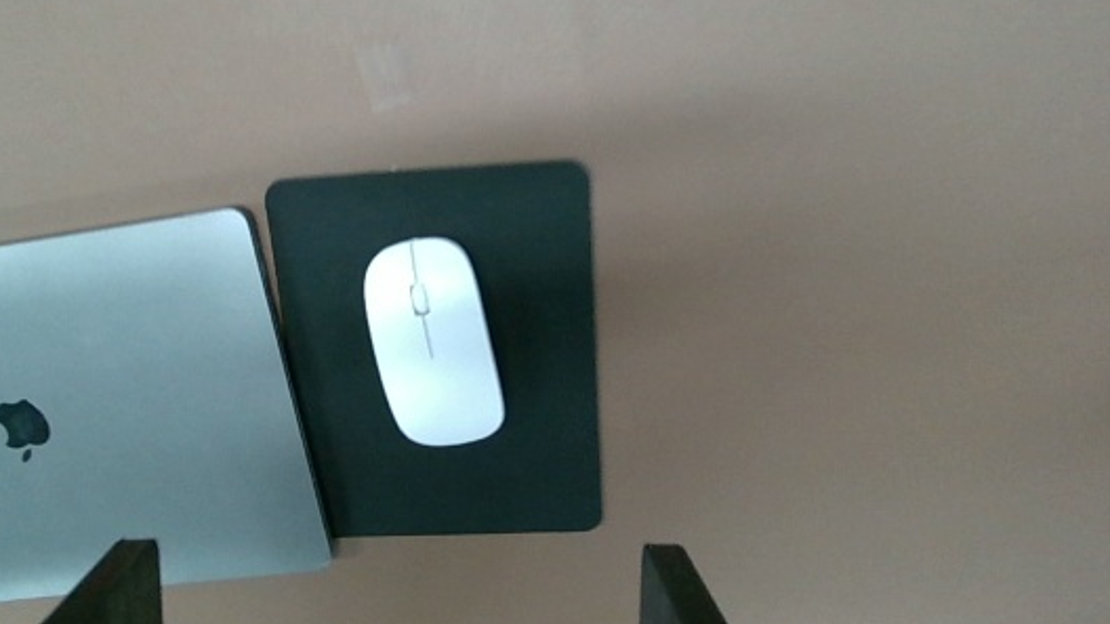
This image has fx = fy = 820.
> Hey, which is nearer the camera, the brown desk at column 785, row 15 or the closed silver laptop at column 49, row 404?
the brown desk
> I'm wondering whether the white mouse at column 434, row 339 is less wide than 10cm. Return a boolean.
true
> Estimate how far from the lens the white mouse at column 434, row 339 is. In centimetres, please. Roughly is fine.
41cm
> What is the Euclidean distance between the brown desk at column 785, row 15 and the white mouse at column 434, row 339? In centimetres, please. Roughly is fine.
22cm
